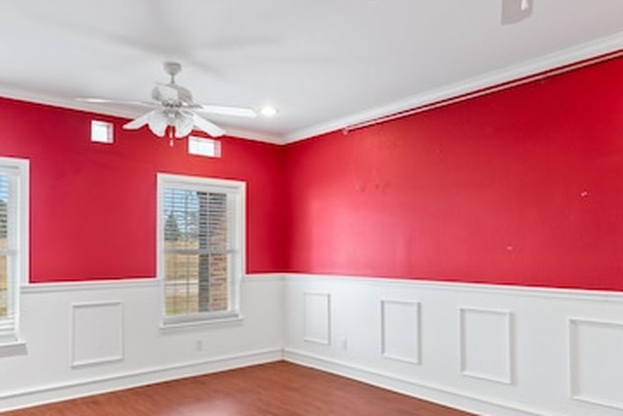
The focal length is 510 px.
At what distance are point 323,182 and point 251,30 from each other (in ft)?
8.64

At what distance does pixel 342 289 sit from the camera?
18.1 ft

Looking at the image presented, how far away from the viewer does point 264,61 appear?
13.1 feet

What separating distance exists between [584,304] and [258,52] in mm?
2926

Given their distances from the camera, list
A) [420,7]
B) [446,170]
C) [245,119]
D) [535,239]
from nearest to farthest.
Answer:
[420,7] → [535,239] → [446,170] → [245,119]

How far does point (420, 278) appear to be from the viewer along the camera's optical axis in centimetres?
471

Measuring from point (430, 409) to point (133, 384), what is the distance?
2897 mm

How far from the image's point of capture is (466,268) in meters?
4.34

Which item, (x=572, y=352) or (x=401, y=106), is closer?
(x=572, y=352)

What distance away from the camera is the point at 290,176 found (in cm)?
638

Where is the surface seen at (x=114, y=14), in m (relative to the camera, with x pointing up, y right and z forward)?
(1.13, -1.17, 3.23)

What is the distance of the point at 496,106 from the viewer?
4255mm

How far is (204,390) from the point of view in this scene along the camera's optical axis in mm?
4797

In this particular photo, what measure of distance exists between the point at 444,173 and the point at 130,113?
3040 millimetres

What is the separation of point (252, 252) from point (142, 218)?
1.39m

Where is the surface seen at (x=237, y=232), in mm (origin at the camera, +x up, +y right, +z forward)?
(-306, -865, 6016)

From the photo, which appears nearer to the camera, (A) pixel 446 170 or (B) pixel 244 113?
(B) pixel 244 113

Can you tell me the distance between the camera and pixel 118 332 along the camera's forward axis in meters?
4.93

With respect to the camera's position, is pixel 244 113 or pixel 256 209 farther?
pixel 256 209

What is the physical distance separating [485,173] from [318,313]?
2508 mm

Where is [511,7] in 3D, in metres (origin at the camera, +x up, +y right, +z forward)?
(0.83, 0.85, 2.28)

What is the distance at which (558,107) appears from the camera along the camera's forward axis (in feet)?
12.6

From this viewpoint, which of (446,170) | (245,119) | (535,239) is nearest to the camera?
(535,239)
